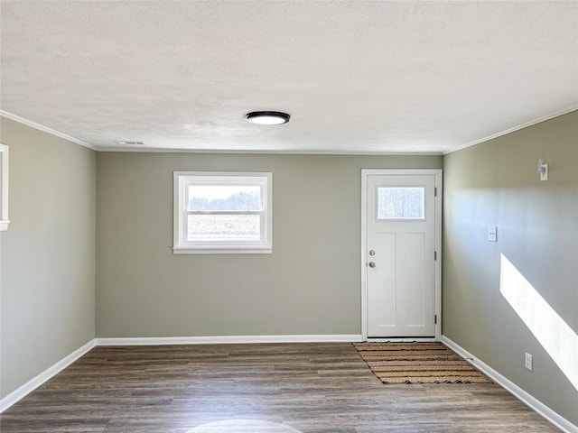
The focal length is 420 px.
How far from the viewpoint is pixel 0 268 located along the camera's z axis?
308 cm

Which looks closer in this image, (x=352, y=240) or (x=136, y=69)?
(x=136, y=69)

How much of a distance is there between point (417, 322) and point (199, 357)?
2.60m

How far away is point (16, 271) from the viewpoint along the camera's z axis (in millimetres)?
3293

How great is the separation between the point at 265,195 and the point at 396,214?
5.22 ft

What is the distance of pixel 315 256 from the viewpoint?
16.5 ft

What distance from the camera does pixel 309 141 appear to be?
4.22 meters

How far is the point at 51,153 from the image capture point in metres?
3.79

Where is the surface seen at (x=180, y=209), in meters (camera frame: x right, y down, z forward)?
(-1.27, -0.08, 4.90)

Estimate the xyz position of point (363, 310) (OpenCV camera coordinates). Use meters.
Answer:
(0.90, 1.14, 5.04)

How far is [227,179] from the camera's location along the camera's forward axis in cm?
495

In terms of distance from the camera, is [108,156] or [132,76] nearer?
[132,76]

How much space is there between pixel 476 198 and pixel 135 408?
3.65m

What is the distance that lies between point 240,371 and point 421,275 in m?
2.44

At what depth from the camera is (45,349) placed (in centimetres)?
376

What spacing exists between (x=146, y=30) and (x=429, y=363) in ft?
13.1

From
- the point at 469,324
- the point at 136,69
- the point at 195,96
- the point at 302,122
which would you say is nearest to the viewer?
the point at 136,69

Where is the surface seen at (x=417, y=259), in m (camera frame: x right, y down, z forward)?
(1.56, 0.52, 5.06)

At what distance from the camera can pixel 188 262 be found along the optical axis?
491 cm

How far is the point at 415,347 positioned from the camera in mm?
4793

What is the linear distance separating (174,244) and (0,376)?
2.11m

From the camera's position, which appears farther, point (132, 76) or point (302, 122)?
point (302, 122)

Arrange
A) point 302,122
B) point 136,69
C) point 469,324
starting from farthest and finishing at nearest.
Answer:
point 469,324, point 302,122, point 136,69
